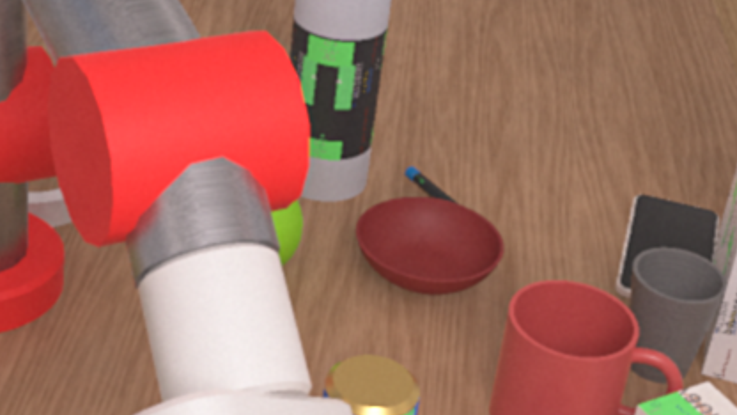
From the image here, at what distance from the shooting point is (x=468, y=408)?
1.001 m

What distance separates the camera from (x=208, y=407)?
602 millimetres

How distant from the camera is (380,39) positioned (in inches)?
44.82

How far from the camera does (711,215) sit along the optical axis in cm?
123.6

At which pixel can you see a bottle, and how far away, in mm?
(342, 29), 1114 mm

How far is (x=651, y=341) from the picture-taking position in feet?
3.374

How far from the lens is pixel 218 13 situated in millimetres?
1475

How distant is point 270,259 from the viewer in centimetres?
67.3

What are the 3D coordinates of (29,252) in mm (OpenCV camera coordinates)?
(-242, 32, 1034)

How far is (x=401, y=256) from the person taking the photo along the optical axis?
1.138 meters

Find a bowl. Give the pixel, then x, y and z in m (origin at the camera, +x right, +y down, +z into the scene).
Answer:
(429, 243), at (0.049, 0.029, 1.156)
